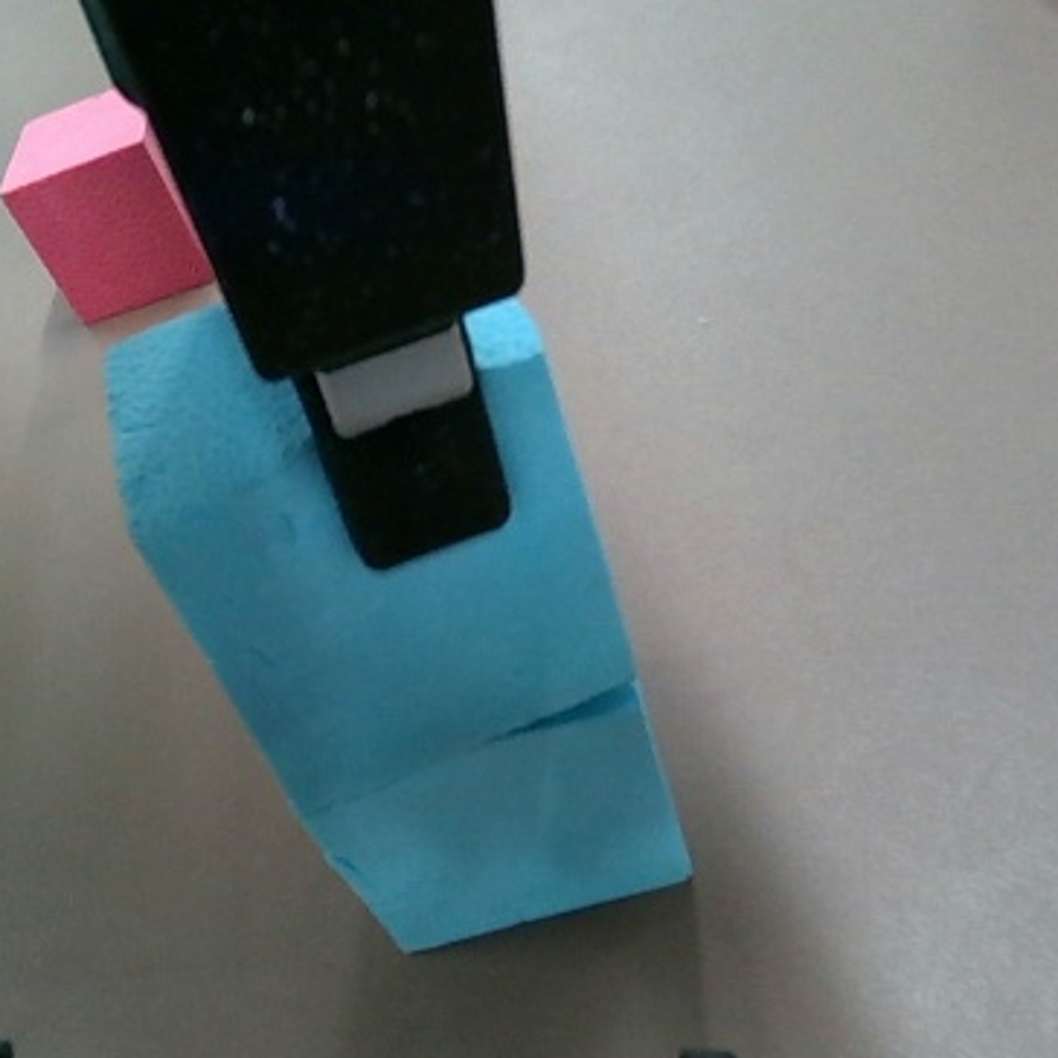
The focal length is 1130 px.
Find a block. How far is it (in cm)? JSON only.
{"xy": [91, 196], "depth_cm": 41.8}
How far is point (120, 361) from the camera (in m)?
0.161
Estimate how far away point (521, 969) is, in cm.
22.3
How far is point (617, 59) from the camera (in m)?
0.451
